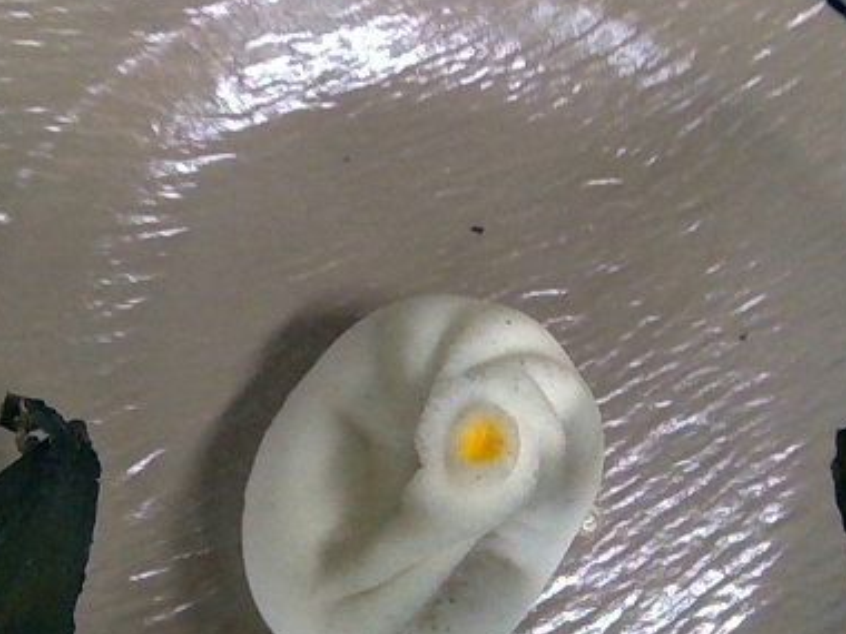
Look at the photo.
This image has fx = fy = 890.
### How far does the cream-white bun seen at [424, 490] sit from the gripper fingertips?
1 cm

